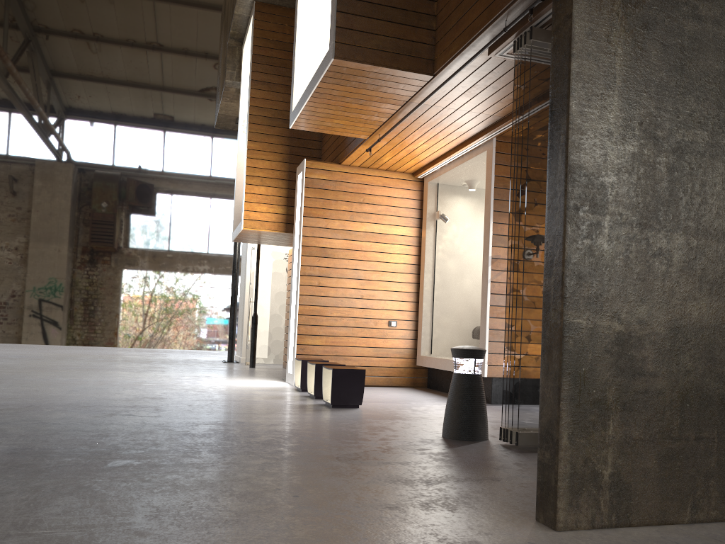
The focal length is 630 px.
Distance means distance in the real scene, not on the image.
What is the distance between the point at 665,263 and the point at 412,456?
6.36ft

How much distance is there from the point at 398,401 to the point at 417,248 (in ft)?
8.93

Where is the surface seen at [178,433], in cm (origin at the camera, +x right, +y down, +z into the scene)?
(-129, 91, 438)

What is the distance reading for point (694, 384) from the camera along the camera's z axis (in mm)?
2739

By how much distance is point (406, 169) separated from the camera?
347 inches

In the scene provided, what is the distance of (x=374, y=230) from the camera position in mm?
8822

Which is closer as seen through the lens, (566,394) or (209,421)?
(566,394)

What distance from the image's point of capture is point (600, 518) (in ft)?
8.46

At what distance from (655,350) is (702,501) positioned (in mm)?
703

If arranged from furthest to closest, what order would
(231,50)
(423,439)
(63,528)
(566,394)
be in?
(231,50)
(423,439)
(566,394)
(63,528)

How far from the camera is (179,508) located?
2.60 meters

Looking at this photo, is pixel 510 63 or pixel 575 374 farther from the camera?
pixel 510 63

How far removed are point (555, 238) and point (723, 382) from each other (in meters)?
1.02

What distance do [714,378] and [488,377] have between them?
4553 mm

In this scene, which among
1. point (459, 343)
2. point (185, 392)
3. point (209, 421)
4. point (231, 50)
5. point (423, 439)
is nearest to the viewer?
point (423, 439)

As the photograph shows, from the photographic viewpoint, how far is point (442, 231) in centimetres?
893

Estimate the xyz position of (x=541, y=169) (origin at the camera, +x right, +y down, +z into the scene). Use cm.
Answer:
(128, -95, 446)

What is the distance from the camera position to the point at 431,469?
140 inches

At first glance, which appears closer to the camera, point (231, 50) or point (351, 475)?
point (351, 475)

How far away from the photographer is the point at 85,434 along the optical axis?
4.16 meters

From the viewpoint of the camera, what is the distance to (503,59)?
198 inches

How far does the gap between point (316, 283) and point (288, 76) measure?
350 cm

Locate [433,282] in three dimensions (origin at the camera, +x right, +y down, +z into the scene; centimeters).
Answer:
(100, -29, 884)
